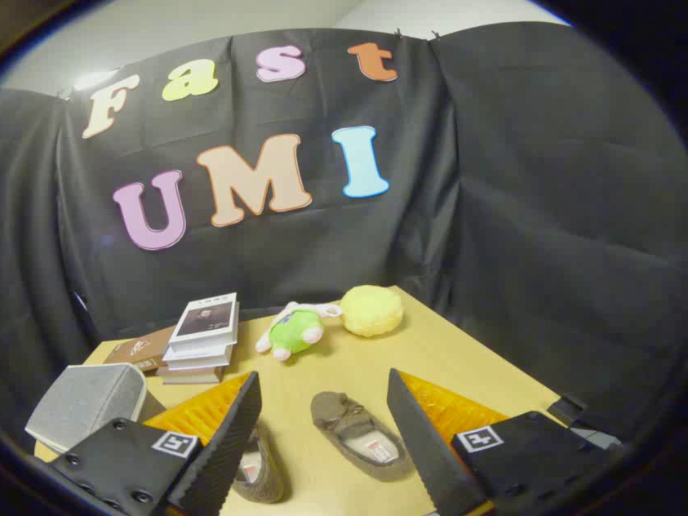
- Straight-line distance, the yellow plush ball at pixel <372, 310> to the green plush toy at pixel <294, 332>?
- I'd say 19.9 cm.
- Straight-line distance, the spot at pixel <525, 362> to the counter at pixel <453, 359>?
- I'd say 53.7 cm.
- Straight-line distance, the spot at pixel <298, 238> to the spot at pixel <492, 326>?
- I'd say 87.6 cm.
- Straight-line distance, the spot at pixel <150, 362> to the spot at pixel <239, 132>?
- I'd say 93.6 cm.
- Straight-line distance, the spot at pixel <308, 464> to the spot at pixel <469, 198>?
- I'd say 110.4 cm.
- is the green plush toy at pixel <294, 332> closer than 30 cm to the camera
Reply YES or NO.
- NO
